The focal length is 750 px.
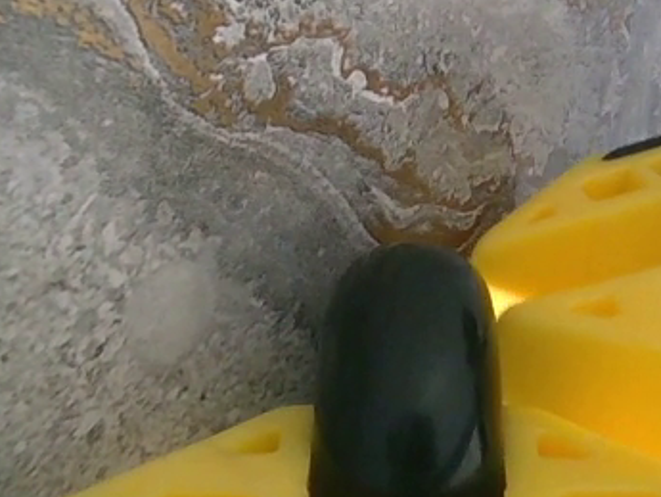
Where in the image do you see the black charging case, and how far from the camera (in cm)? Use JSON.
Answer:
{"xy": [407, 361], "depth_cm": 7.5}

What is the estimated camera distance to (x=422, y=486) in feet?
0.23

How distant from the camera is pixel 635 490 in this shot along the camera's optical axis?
7.0cm

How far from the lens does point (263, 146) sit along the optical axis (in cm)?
9.3

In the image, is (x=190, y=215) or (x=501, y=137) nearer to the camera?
(x=190, y=215)

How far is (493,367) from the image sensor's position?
0.08m

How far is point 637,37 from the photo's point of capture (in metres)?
0.16

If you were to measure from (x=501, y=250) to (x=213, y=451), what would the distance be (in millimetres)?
60

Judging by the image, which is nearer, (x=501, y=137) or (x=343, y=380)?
(x=343, y=380)

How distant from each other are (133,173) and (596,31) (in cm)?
10.8

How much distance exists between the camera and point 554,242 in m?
0.12

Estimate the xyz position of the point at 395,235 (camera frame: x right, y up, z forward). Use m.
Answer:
(0.010, 0.002, 0.116)

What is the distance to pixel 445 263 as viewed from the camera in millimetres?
84

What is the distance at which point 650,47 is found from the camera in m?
0.17

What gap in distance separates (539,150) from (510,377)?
5.6cm

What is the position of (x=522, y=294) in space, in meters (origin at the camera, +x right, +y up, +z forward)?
(0.032, -0.007, 0.124)

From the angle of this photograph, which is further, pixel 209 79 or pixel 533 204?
pixel 533 204
